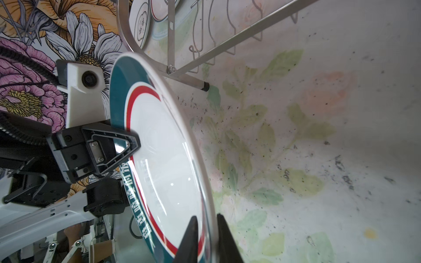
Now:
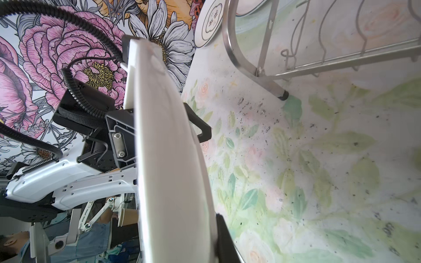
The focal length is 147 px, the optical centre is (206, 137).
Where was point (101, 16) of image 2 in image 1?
[7, 38]
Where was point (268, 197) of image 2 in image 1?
[212, 181]
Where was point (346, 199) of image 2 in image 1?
[260, 161]
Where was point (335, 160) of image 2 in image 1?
[247, 131]
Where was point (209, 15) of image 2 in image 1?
[137, 24]
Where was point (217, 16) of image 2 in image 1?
[145, 23]
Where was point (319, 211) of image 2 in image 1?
[246, 178]
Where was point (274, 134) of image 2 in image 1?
[206, 122]
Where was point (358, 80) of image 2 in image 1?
[249, 62]
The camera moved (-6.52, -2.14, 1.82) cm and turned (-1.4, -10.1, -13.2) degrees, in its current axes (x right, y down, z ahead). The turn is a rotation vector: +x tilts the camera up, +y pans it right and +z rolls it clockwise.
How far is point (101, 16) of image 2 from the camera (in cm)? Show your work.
Same point in image 1: (7, 38)
Lens distortion: small, but non-square pixels can throw off triangulation
Depth ≈ 46.7 cm
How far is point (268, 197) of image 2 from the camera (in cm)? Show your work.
Same point in image 1: (212, 181)
Lens distortion: small
Without the rotation = (212, 181) rotated by (1.4, 10.1, 13.2) degrees = (228, 181)
Disparity in x = 228 − 268 = -40 px
Pixels from centre = 228 − 206 = 22 px
Depth = (focal length × move right − pixels from centre × move ahead) ÷ disparity = (147 × (-6.52) − 22 × 1.82) ÷ (-40) = (-958.44 − 40.04) ÷ (-40) = -998.48 ÷ (-40) = 25.0 cm
